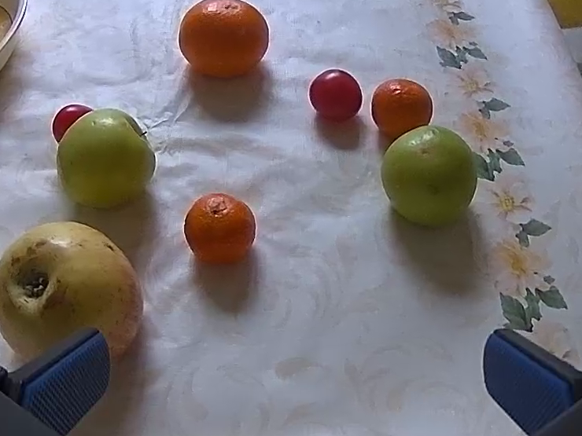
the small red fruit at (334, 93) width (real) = 0.031m.
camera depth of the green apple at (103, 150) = 0.286m.
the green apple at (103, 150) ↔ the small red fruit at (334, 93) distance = 0.139m.
